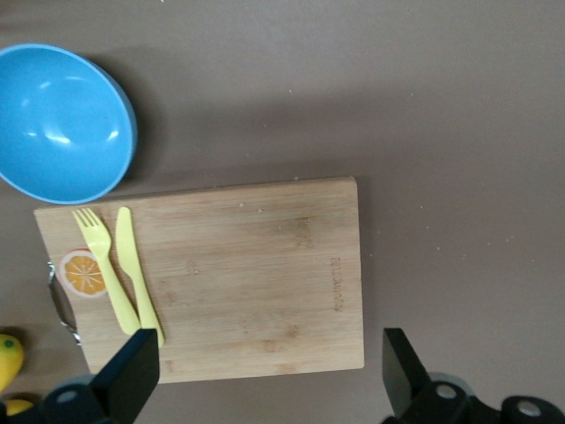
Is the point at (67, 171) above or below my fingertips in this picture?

above

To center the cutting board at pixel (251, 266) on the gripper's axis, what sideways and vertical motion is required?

left 3.7 centimetres, down 3.8 centimetres

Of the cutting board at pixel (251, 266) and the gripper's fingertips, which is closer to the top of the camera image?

the cutting board at pixel (251, 266)

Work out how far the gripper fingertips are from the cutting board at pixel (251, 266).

24.6 centimetres

